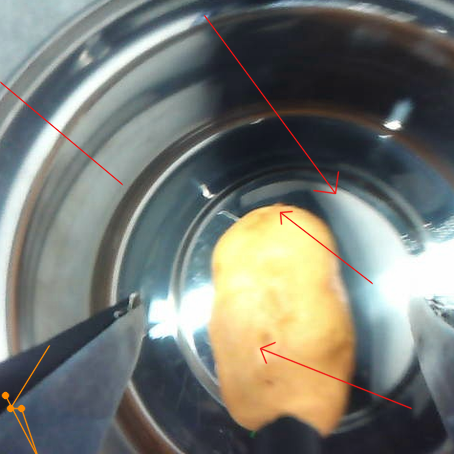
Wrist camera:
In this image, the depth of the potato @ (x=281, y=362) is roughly 10 cm.
